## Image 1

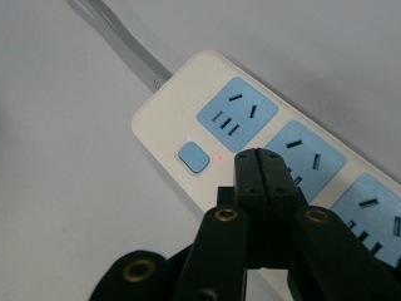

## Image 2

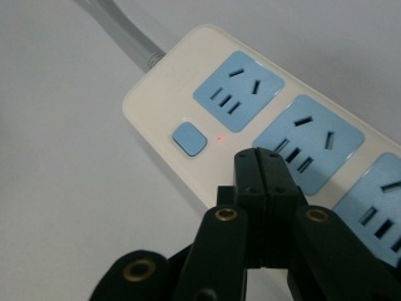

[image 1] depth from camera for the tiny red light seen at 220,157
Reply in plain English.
Around 14.1 centimetres.

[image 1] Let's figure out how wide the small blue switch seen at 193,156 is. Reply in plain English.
Maybe 1.1 centimetres.

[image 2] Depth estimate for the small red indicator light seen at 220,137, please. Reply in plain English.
Depth: 12.4 centimetres.

